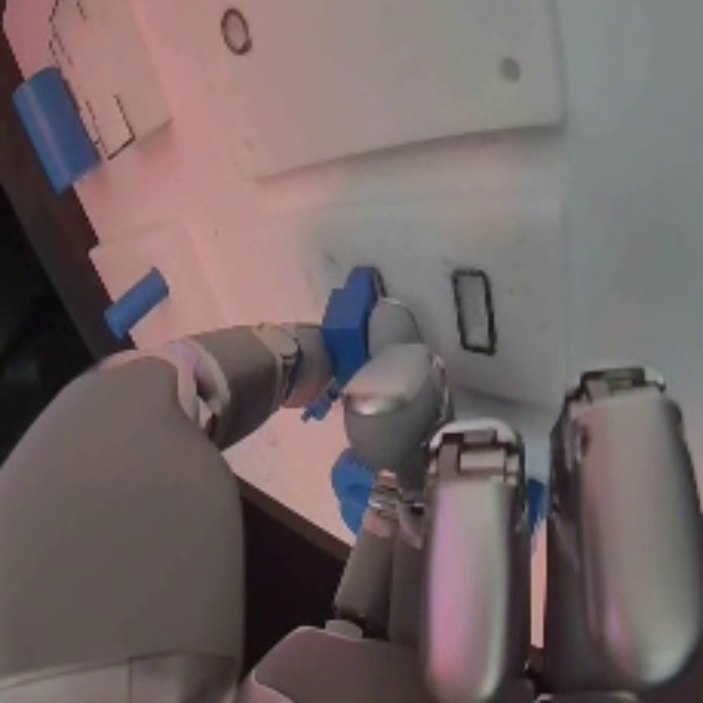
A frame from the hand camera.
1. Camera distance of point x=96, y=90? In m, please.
About 0.161 m.
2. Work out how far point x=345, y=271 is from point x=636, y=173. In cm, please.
Estimated: 9.5 cm.
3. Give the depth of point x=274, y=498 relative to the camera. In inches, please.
Close to 14.3 in.
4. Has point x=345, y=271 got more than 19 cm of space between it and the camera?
No.
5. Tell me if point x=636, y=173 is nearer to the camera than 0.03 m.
No.
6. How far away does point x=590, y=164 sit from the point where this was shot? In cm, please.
Roughly 8.7 cm from the viewpoint.
